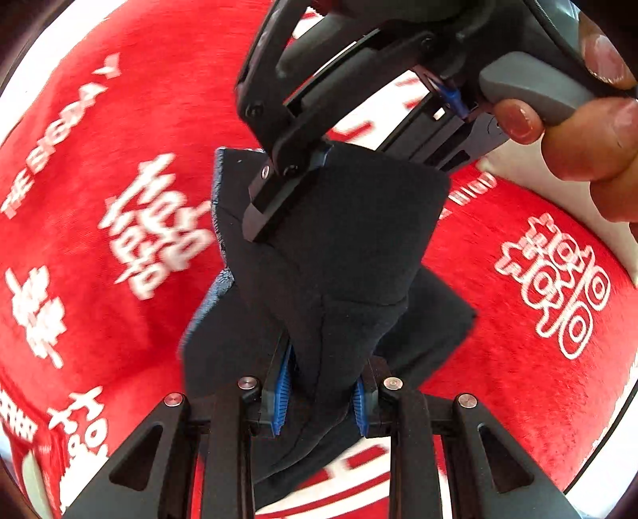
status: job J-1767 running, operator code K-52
Between the point at (343, 248) and the surface at (159, 118), which is further from where the shot was taken? Answer: The surface at (159, 118)
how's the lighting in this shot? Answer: bright and fairly even
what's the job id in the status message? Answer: the job id is J-1767.
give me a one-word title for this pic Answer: gripping
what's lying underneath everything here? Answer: it's a bright red fabric printed with white characters and lettering.
